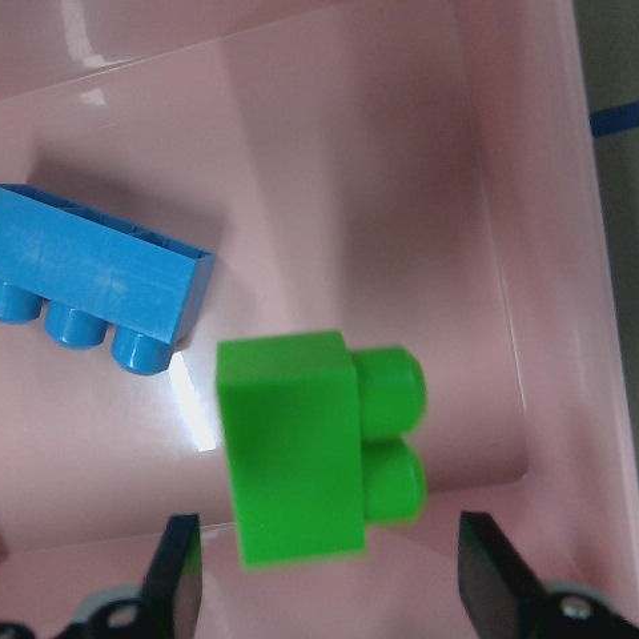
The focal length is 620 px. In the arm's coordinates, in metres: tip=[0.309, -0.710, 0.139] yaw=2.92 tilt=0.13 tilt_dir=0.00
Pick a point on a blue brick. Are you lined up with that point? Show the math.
Blue brick: at (103, 272)
Going straight down, the gripper lands at: (330, 520)
Gap right in the picture ≈ -0.097 m
Gap up in the picture ≈ 0.065 m
Picture right, in the arm's axes = (cos(yaw), sin(yaw)) = (cos(2.92), sin(2.92)) = (-0.976, 0.220)
Picture up, in the arm's axes = (-sin(yaw), cos(yaw)) = (-0.220, -0.976)
Move = gap right × picture right + gap up × picture up = -0.097 × (-0.976, 0.220) + 0.065 × (-0.220, -0.976) = (0.080, -0.085) m
New position = tip + move = (0.309, -0.710) + (0.080, -0.085) = (0.389, -0.795) m
Distance to move = √(0.080² + (-0.085)²) = 0.117 m
Lined up (within 0.02 m)? 0.117 ≥ 0.02, so no
